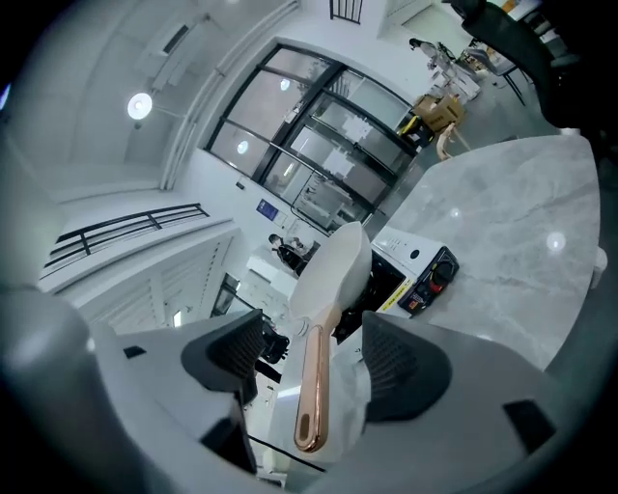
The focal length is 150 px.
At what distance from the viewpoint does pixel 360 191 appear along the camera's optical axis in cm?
261.4

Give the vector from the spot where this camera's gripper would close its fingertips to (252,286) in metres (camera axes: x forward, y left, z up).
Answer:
(2.820, 1.203, -0.877)

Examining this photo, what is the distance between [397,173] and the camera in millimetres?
2403

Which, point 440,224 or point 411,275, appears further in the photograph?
point 440,224

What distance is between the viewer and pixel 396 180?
245.0 cm

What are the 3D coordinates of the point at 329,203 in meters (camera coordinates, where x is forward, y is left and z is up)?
(2.654, -0.376, 0.731)

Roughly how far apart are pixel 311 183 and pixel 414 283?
8.375ft

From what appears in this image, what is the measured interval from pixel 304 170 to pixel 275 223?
1169mm

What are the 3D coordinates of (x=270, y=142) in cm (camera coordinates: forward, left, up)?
(250.3, 75.9, 196.9)

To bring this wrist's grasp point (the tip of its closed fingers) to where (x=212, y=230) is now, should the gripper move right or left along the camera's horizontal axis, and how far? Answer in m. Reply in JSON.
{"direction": "left", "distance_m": 1.734}

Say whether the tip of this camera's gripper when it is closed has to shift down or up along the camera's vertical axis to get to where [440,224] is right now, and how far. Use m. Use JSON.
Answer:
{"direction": "up", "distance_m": 0.097}

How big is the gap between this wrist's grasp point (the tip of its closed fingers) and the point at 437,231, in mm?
369

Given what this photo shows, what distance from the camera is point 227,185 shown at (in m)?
2.676

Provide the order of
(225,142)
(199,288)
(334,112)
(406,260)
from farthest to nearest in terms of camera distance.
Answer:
(199,288) > (225,142) > (334,112) > (406,260)

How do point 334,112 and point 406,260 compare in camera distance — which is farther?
point 334,112

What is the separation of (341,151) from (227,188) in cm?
237.2

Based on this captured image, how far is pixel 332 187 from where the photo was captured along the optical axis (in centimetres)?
225.8

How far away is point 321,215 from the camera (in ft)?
9.247

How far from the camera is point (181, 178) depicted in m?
2.727

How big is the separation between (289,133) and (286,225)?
1817 millimetres

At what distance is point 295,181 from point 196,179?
2.323 meters

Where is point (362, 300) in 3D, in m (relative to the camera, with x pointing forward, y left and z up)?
(0.296, -0.116, -0.127)

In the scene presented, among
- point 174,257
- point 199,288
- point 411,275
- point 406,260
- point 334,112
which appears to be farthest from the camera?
point 199,288

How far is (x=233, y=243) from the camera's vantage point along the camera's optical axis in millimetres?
3048

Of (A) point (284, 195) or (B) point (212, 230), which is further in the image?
(A) point (284, 195)

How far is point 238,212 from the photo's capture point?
2817 mm

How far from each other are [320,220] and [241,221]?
5.282ft
